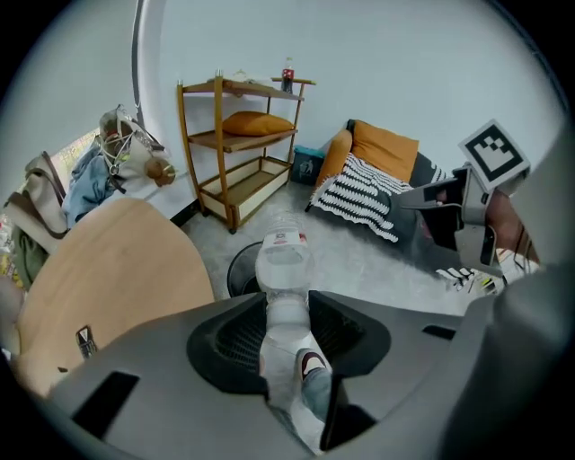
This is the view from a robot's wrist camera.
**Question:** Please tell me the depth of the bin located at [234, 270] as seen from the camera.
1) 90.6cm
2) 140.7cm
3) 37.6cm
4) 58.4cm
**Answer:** 3

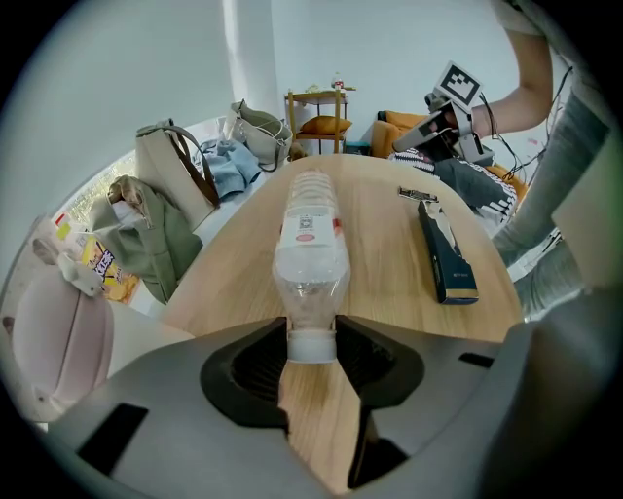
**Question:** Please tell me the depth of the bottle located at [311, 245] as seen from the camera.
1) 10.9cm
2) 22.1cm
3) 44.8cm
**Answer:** 1

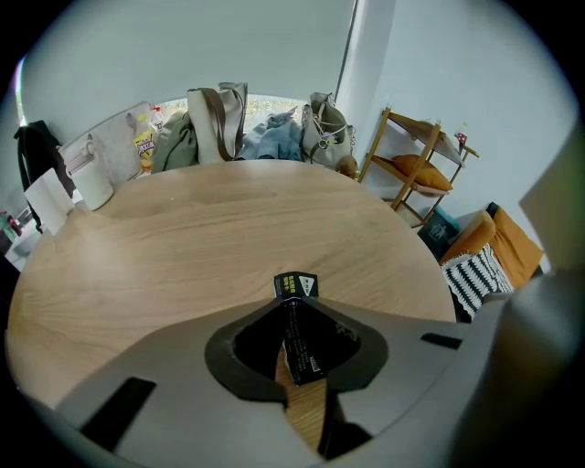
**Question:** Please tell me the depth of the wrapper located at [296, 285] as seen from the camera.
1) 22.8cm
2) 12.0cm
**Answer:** 2

